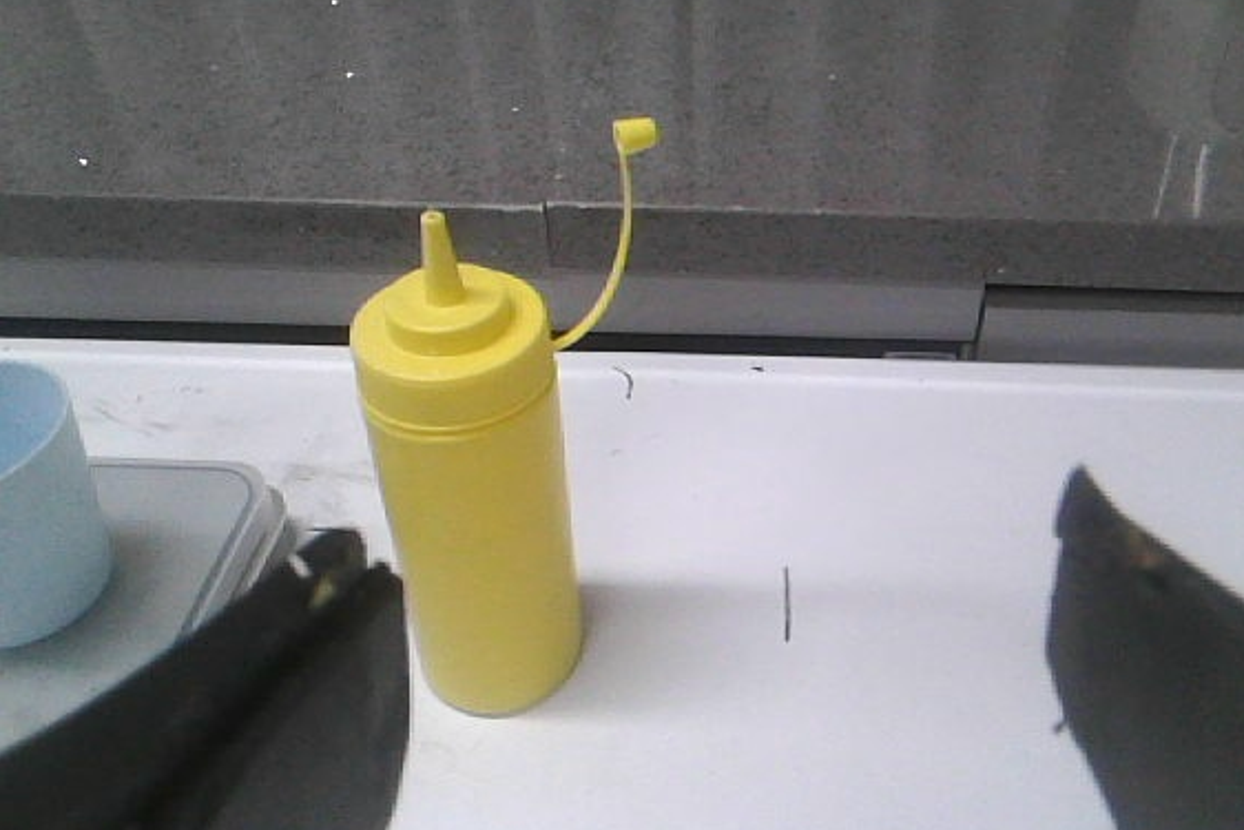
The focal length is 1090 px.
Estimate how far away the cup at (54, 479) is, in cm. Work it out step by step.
Physical span ≈ 9.3 cm
Opposite edges: (54, 375), (54, 631)
Span in pixels = 631 - 375 = 256 px
Depth = focal length · physical span / span in pixels = 1090 · 9.3 / 256 = 39.6 cm
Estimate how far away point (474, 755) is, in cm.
39.6
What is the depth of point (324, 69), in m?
0.67
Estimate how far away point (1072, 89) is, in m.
0.65
